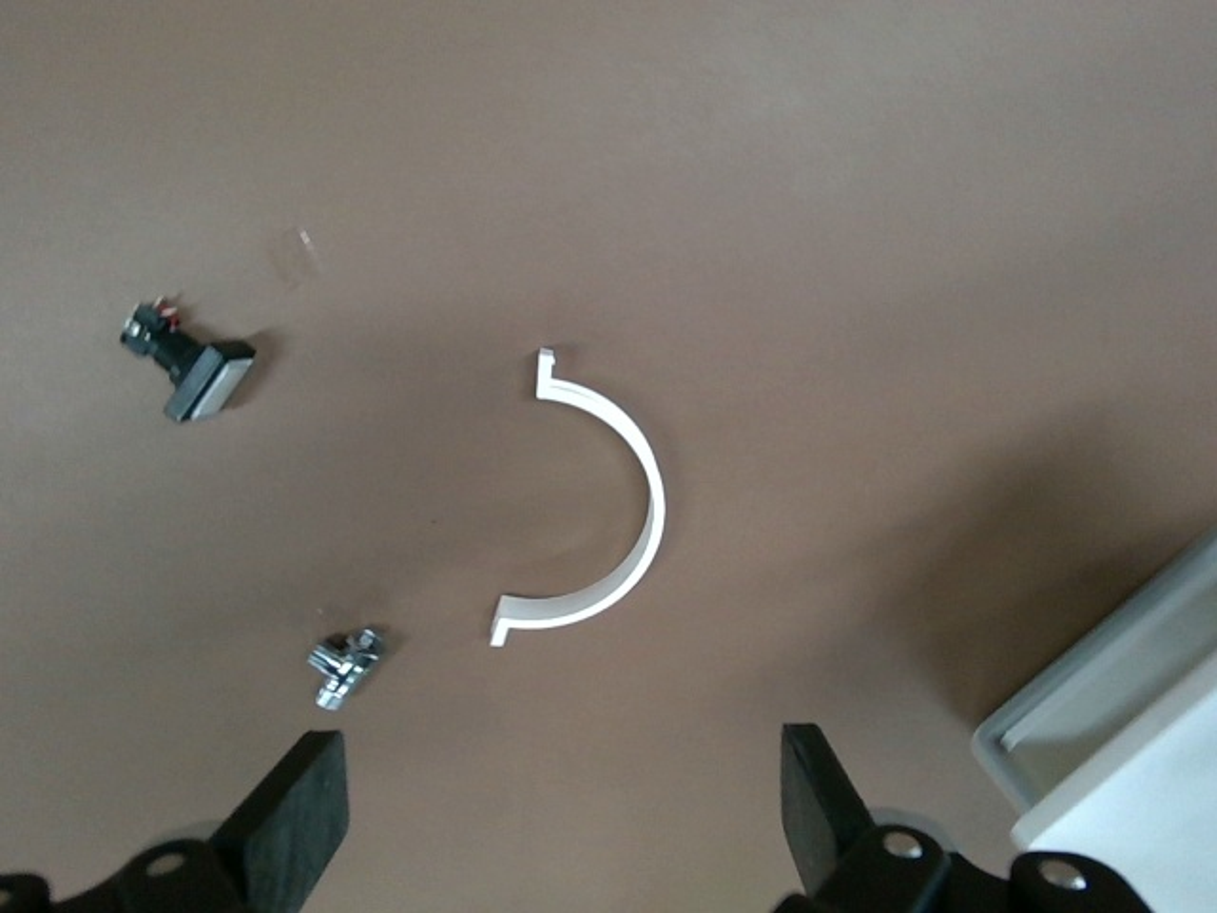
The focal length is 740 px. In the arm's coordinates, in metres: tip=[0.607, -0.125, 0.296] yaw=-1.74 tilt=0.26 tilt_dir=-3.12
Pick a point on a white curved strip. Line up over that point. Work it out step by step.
White curved strip: pixel (521, 613)
Where the gripper would land: (571, 402)
Error right in the image ≈ -0.037 m
Error up in the image ≈ -0.136 m
Image right, in the arm's axes = (cos(yaw), sin(yaw)) = (cos(-1.74), sin(-1.74)) = (-0.168, -0.986)
Image up, in the arm's axes = (-sin(yaw), cos(yaw)) = (0.986, -0.168)
Move = error right · image right + error up · image up = -0.037 · (-0.168, -0.986) + (-0.136) · (0.986, -0.168) = (-0.128, 0.059) m
New position = tip + move = (0.607, -0.125) + (-0.128, 0.059) = (0.479, -0.066) m
Distance to move = √((-0.128)² + 0.059²) = 0.141 m
Lined up already (within 0.02 m)? 0.141 ≥ 0.02, so no
